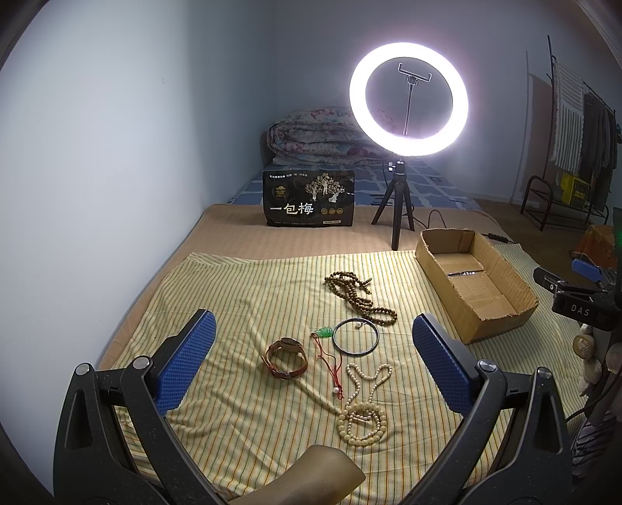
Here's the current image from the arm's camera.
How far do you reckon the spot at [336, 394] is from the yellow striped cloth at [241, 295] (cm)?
The distance is about 24.1cm.

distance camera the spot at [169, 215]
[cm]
Looks like 53.2cm.

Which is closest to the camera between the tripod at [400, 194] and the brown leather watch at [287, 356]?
It's the brown leather watch.

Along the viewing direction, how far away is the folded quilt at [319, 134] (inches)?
About 46.7in from the camera.

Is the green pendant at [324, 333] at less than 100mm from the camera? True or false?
false

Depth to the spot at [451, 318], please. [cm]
About 34.3cm.

